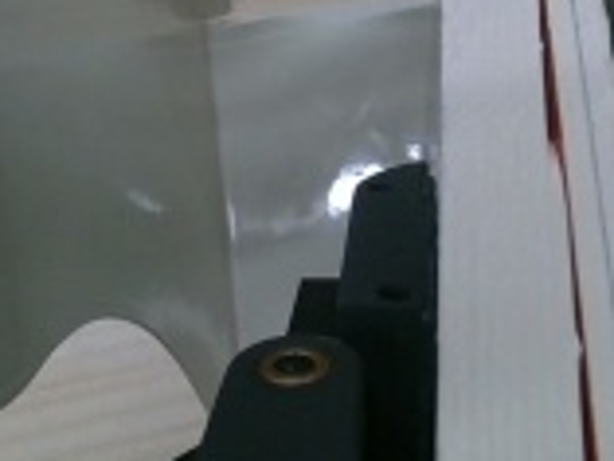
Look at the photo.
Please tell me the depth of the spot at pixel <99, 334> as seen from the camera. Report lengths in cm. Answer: It's 21.7 cm away.
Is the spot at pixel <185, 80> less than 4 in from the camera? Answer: no
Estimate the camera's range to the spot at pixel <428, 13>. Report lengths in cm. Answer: Its depth is about 23.8 cm.
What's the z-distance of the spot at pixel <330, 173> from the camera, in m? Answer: Close to 0.224 m.
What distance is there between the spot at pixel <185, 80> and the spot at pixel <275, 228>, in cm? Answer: About 4.3 cm, straight-line.
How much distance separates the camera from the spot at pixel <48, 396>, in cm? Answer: 21.3 cm from the camera.
